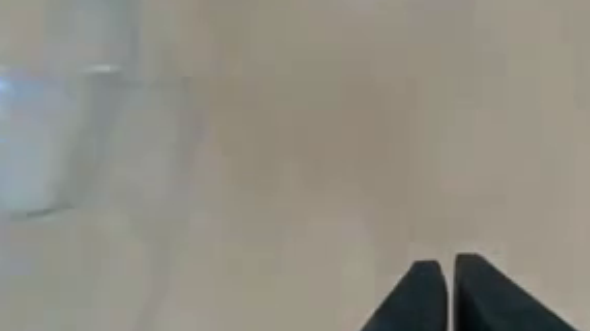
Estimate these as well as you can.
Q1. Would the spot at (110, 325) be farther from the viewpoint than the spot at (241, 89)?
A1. No.

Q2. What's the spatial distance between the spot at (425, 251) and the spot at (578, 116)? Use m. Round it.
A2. I'd say 0.08 metres.

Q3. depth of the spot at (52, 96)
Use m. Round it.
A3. 0.30 metres.

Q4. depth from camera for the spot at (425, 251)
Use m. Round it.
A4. Looks like 0.22 metres.

